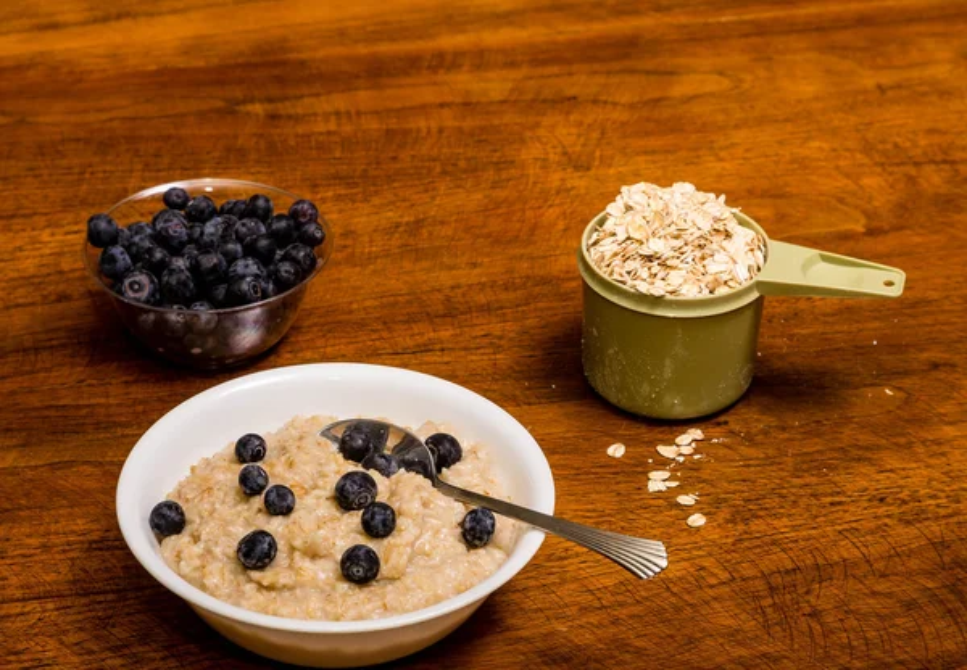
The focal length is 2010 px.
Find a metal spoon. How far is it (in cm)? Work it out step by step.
Position in the image: (581, 535)
Opposite edges: (329, 425), (664, 567)
Apparent span = √((664 - 329)² + (567 - 425)²) = 364 px
Real span ≈ 13.6 cm
Depth = focal length × real span / apparent span = 2010 × 13.6 / 364 = 75.1 cm
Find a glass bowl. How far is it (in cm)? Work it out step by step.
Position in the image: (210, 324)
Opposite edges: (110, 211), (274, 343)
Apparent span = √((274 - 110)² + (343 - 211)²) = 211 px
Real span ≈ 9.3 cm
Depth = focal length × real span / apparent span = 2010 × 9.3 / 211 = 88.6 cm
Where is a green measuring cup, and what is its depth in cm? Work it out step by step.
Position in the image: (703, 329)
Opposite edges: (584, 368), (900, 271)
Apparent span = √((900 - 584)² + (368 - 271)²) = 331 px
Real span ≈ 14.0 cm
Depth = focal length × real span / apparent span = 2010 × 14.0 / 331 = 85.0 cm
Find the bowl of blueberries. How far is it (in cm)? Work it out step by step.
Position in the image: (207, 266)
Opposite edges: (91, 272), (326, 260)
Apparent span = √((326 - 91)² + (272 - 260)²) = 235 px
Real span ≈ 10.4 cm
Depth = focal length × real span / apparent span = 2010 × 10.4 / 235 = 89.0 cm
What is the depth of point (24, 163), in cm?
105.2
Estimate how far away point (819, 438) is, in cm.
86.4
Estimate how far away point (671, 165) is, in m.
1.06
